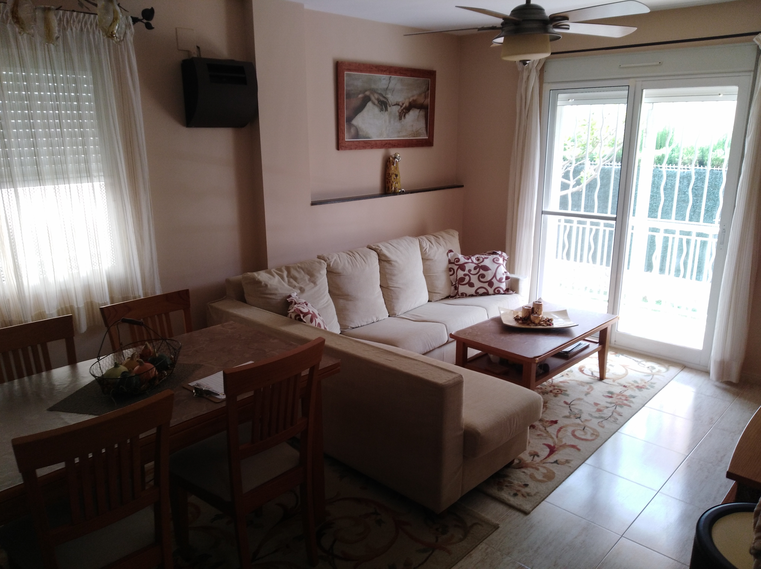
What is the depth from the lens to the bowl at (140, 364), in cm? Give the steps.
Edge pixels: (95, 381), (181, 346)
Real size across the line of sight ≈ 35.4 cm
Size in pixels = √((181 - 95)² + (381 - 346)²) = 93 px
Focal length ≈ 570 px
Distance from the camera = focal length × real size / size in pixels = 570 × 35.4 / 93 = 217.0 cm
